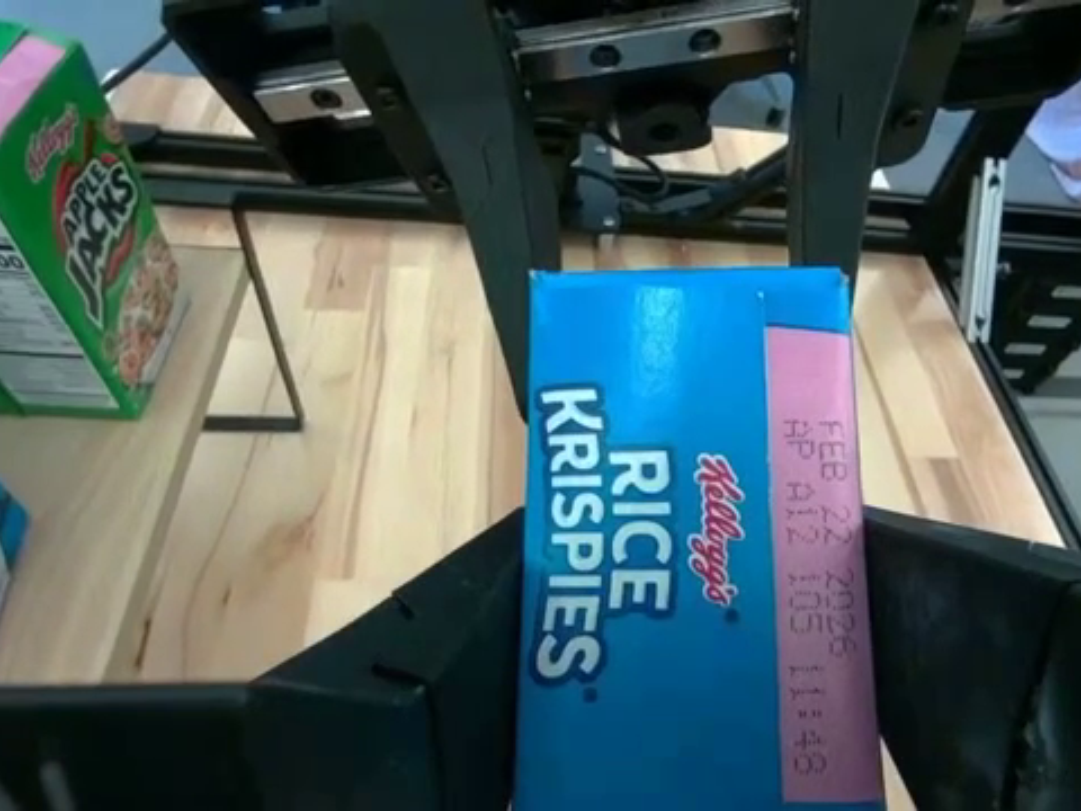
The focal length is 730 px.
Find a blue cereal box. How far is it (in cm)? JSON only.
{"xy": [699, 699], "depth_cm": 8.4}
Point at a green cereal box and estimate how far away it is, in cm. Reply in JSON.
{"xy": [23, 228], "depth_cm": 21.9}
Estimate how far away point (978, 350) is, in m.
0.629
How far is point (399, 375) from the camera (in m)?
0.520
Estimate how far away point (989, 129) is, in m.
0.591
